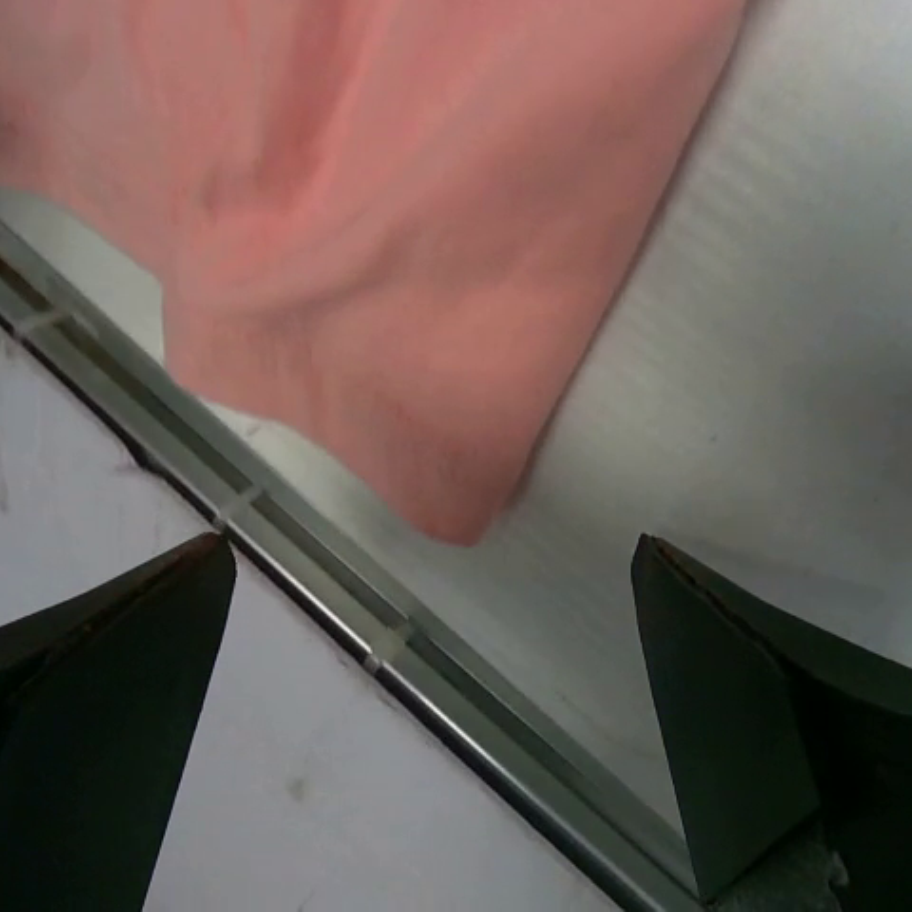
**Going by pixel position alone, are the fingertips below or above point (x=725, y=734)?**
above

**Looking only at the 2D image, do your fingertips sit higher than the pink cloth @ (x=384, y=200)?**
no

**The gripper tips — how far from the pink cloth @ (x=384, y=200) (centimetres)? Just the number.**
6.8

